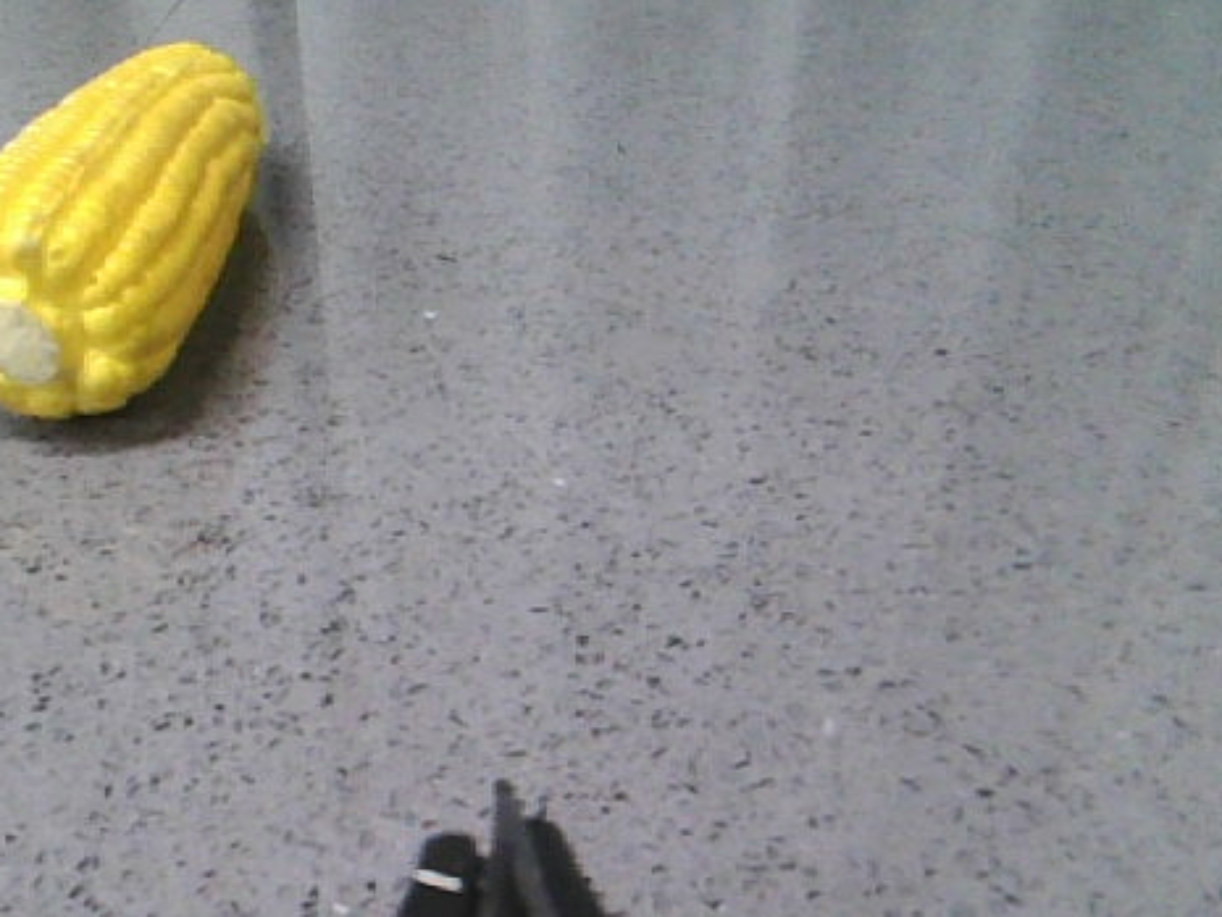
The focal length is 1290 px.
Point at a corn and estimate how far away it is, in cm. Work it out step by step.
Location: (119, 224)
Edges: (15, 137), (197, 319)
Size in the image = sqrt((197 - 15)**2 + (319 - 137)**2) = 257 px
Real size ~ 5.3 cm
Distance from the camera = focal length * real size / size in the image = 1290 * 5.3 / 257 = 26.6 cm
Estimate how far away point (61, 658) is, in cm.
21.2
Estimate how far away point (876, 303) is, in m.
0.316
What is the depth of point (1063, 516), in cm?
24.1
